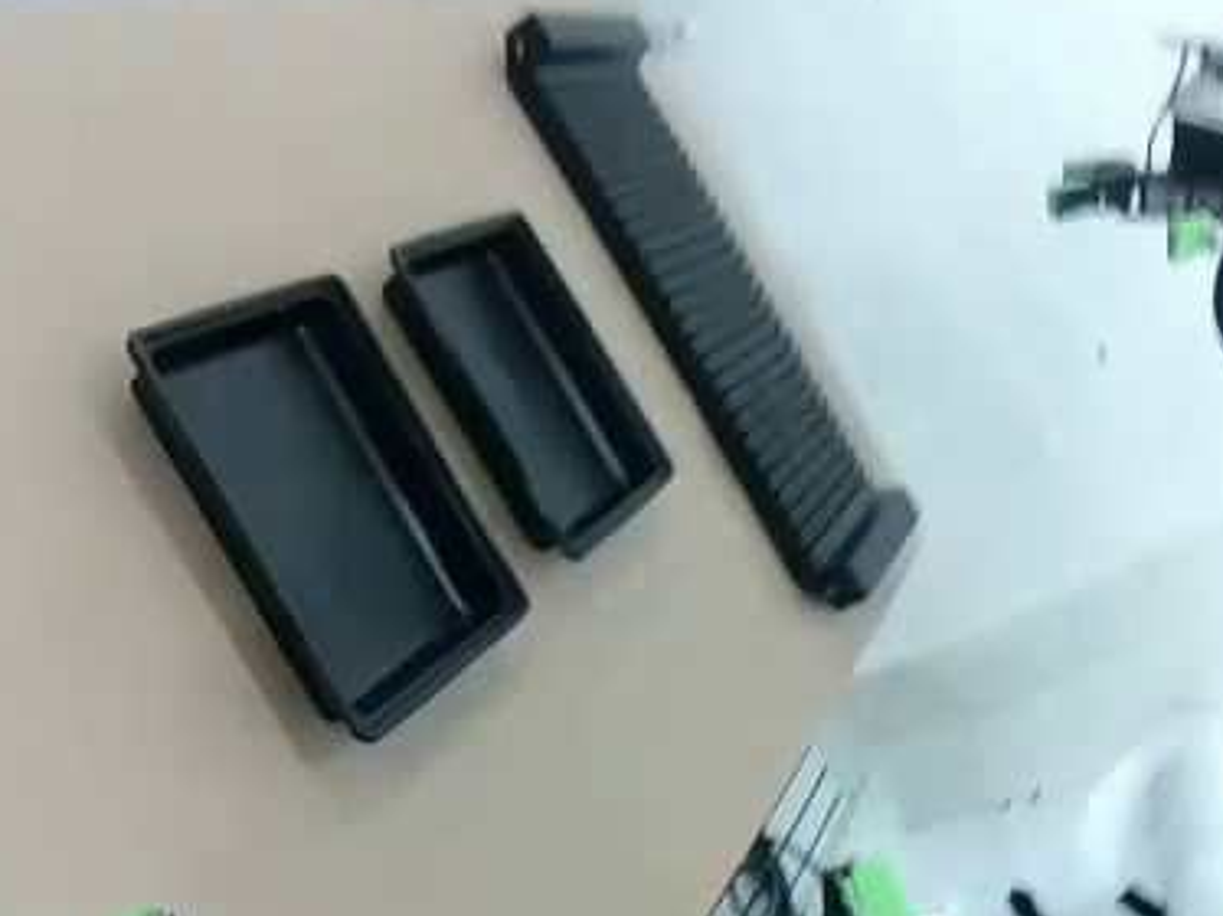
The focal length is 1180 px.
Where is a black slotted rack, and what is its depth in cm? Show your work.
Pixel: (842, 528)
Endpoints: (551, 15), (877, 582)
Size in the image = sqrt((877 - 551)**2 + (582 - 15)**2) = 654 px
True size ~ 47.3 cm
Depth = focal length * true size / size in the image = 1180 * 47.3 / 654 = 85.3 cm
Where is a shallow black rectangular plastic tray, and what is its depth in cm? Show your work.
Pixel: (273, 404)
Endpoints: (222, 310), (440, 687)
Size in the image = sqrt((440 - 222)**2 + (687 - 310)**2) = 435 px
True size ~ 18.7 cm
Depth = focal length * true size / size in the image = 1180 * 18.7 / 435 = 50.7 cm
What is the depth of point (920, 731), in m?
2.131
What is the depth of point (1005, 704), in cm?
202.6
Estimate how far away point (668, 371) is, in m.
0.812
